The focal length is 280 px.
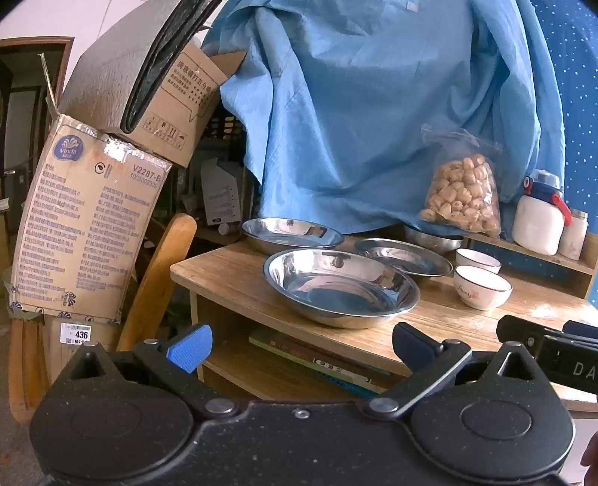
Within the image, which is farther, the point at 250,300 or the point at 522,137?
the point at 522,137

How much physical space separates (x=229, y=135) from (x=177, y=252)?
21.51 inches

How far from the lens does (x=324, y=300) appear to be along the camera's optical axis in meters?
0.286

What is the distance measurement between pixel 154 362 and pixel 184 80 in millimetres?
452

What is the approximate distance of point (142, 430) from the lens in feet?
0.149

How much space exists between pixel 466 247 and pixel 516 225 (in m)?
0.121

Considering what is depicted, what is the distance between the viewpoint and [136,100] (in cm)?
24.5

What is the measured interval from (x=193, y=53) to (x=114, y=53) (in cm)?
13.6

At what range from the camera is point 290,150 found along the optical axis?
0.516 m

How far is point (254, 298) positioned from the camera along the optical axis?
279 millimetres

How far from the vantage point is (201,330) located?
118 millimetres

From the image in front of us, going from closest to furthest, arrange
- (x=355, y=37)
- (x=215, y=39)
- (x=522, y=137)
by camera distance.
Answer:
(x=522, y=137), (x=355, y=37), (x=215, y=39)

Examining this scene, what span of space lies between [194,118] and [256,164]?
0.474 feet

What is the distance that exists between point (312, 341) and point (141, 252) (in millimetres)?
338

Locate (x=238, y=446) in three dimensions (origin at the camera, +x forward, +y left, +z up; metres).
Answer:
(0.046, 0.013, -0.039)

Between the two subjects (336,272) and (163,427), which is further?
(336,272)

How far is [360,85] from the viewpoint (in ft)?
1.511

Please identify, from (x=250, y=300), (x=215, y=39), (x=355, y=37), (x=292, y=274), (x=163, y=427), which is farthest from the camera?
(x=215, y=39)

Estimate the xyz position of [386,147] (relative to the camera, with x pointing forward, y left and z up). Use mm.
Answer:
(526, -174, 225)

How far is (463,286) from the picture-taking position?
310 millimetres

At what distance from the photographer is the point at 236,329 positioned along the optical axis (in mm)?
408

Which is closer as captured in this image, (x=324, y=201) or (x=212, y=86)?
(x=212, y=86)

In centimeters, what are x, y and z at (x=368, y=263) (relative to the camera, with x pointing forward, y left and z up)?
(32.8, -8.0, -0.7)
